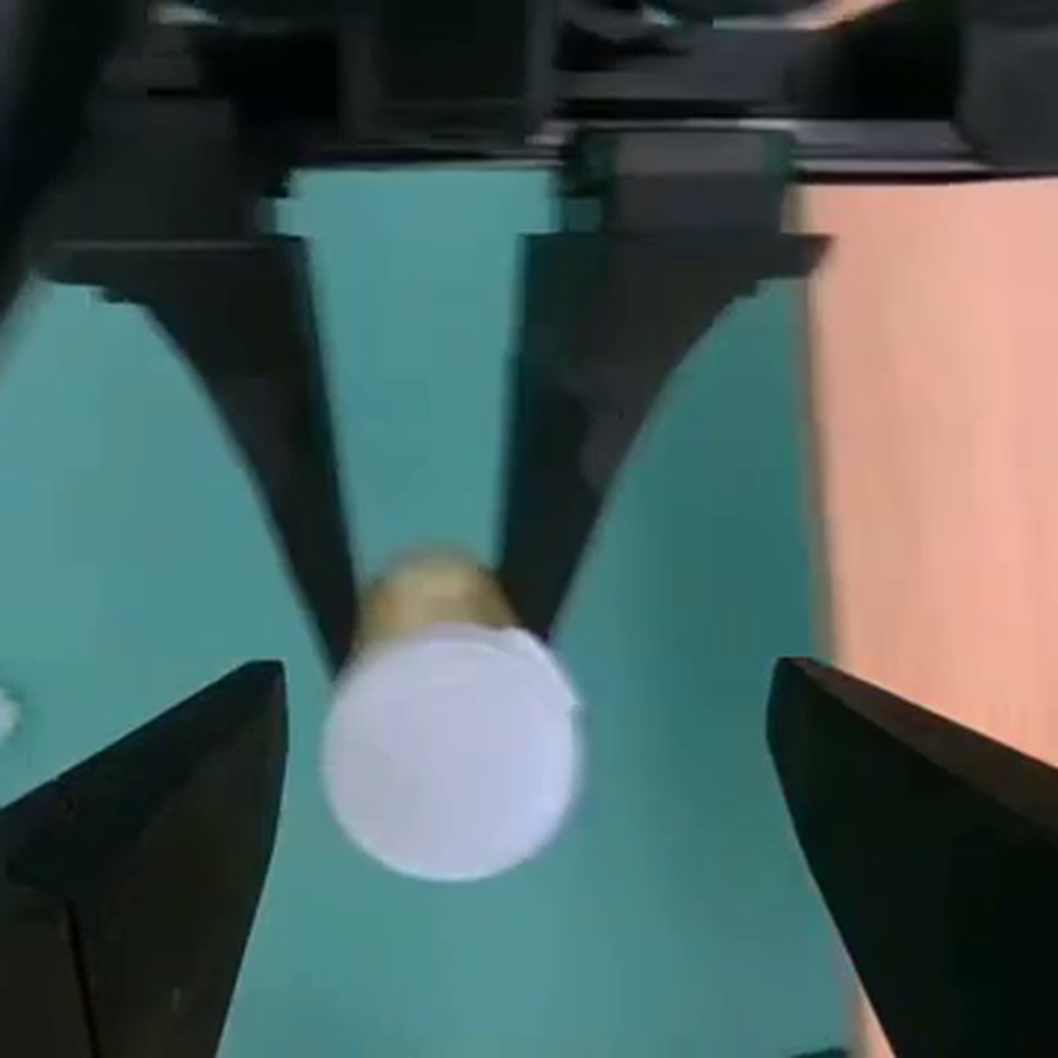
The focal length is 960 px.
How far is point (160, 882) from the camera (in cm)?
7.1
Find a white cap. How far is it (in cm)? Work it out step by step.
Pixel: (452, 723)
Opposite edges: (322, 752), (582, 752)
Size in pixels = 582 - 322 = 260 px
Physical size: about 2.6 cm
Distance from the camera = focal length * physical size / size in pixels = 960 * 2.6 / 260 = 9.6 cm
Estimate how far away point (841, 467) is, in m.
0.232
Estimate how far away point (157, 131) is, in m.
0.106
